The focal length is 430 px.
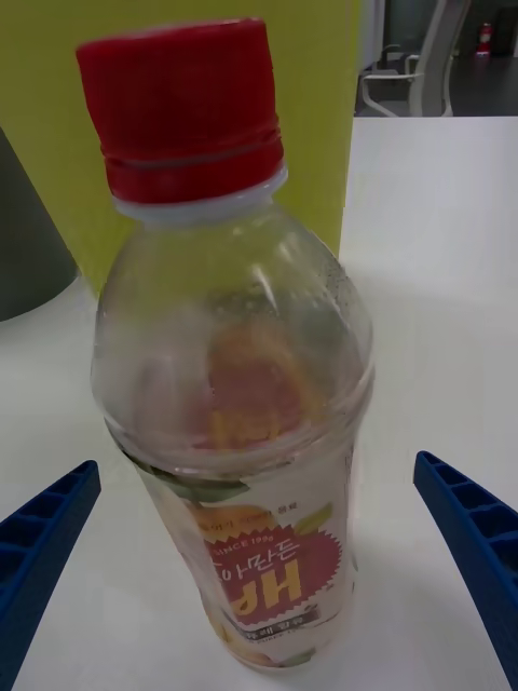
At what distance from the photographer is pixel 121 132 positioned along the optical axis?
0.062m

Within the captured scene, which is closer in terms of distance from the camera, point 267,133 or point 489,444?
point 267,133

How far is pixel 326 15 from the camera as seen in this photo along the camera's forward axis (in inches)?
6.19

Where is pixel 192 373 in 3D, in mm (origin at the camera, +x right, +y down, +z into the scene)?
(-11, 4, 77)

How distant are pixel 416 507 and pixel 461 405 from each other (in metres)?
0.077

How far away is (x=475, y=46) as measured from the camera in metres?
3.594

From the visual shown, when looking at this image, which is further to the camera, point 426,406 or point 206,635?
point 426,406

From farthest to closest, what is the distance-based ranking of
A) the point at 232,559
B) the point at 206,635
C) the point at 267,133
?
the point at 206,635
the point at 232,559
the point at 267,133

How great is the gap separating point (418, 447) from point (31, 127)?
24.6cm

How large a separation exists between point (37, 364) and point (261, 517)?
314mm

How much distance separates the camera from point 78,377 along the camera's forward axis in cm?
33.1

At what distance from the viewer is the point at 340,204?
9.36 inches

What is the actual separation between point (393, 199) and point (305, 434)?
1.571 feet

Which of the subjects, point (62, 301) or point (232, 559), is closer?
point (232, 559)

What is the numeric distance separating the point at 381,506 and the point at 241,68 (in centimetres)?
21.0

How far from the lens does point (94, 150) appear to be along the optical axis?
17.0 cm

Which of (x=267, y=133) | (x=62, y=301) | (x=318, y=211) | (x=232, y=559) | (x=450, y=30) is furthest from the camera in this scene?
(x=450, y=30)

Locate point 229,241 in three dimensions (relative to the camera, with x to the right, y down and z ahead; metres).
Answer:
(-0.004, -0.018, 0.072)

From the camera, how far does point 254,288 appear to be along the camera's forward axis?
75mm

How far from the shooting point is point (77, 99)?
0.155m

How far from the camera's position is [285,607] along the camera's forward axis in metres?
0.132

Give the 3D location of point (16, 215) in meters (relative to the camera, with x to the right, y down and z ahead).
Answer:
(-0.208, -0.117, 0.367)

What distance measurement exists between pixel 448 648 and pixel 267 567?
0.113m
